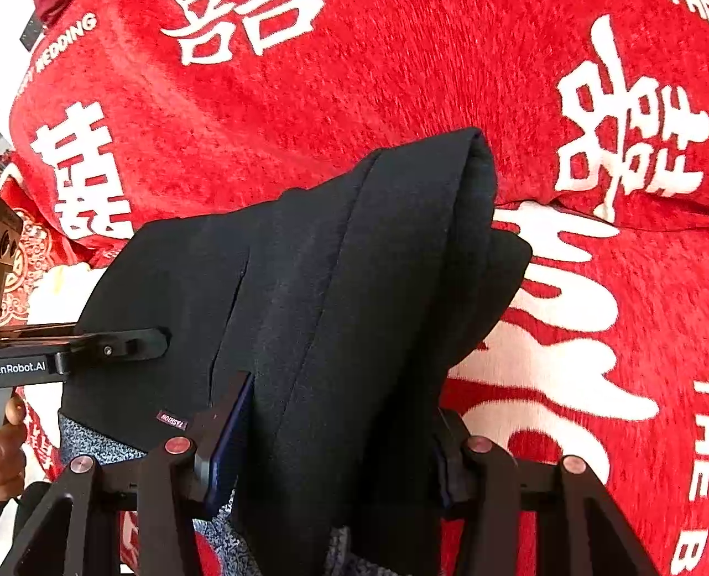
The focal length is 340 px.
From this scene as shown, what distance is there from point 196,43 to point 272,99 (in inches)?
6.24

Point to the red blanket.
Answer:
(611, 82)

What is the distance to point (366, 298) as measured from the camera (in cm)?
9.1

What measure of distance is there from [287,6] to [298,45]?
5.8cm

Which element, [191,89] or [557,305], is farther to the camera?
[191,89]

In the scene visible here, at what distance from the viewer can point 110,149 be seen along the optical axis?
0.461m

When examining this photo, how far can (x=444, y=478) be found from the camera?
2.82 inches

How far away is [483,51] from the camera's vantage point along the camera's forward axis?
0.762 feet

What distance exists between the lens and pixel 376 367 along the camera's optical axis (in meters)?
0.089

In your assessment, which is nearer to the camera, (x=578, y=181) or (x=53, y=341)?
(x=53, y=341)

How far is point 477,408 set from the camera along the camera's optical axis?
22.5 cm

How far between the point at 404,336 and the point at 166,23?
20.44 inches

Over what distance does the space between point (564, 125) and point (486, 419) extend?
0.261 m

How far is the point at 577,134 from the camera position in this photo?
0.241m

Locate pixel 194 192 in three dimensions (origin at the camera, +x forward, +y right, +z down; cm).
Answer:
(45.6, -23.7, -14.4)

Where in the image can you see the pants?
[335, 276]

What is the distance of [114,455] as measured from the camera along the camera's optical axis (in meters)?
0.131

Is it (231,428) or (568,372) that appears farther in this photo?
(568,372)

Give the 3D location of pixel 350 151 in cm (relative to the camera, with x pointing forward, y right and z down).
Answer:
(33.8, -0.2, -14.2)
